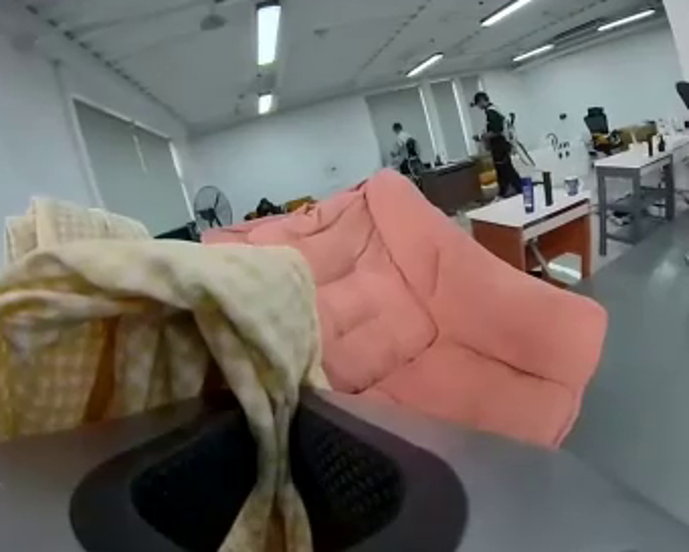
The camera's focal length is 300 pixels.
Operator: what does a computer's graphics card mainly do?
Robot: it handles drawing images and video so they can be shown on the screen.
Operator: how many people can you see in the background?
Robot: there are two people in the background.
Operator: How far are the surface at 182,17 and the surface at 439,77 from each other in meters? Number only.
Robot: 4.82
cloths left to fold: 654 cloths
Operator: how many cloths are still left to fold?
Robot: 654 cloths
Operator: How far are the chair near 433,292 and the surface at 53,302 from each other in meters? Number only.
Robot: 0.85
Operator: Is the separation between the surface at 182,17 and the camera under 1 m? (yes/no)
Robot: No.
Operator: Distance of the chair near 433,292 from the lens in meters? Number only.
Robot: 0.85
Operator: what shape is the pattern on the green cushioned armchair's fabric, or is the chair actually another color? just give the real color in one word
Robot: pink
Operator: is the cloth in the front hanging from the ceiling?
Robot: no, it's held by the gripper
